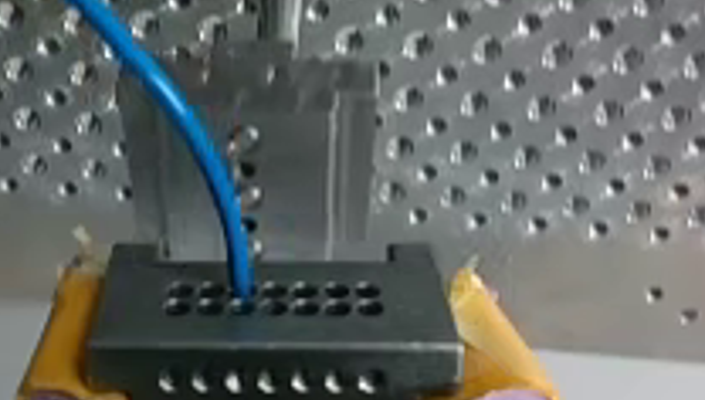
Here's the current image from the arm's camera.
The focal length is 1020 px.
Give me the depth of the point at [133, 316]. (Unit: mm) 122 mm or so.
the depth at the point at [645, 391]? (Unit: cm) I'd estimate 42.9 cm.
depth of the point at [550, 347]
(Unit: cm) 40.2 cm.
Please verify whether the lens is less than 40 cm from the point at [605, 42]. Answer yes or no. yes
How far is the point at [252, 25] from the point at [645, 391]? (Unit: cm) Approximately 23.5 cm.
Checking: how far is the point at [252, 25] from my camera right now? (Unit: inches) That's 11.7 in.
